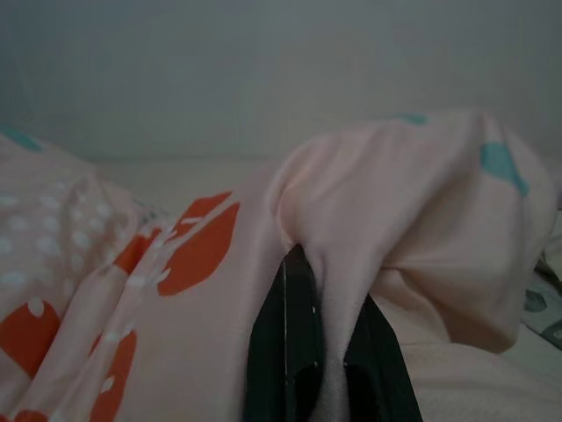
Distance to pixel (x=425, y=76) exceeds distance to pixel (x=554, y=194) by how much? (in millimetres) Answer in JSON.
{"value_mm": 721}
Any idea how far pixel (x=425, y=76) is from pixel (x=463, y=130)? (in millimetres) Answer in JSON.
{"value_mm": 830}
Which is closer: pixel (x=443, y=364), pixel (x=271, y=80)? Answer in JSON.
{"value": "pixel (x=443, y=364)"}
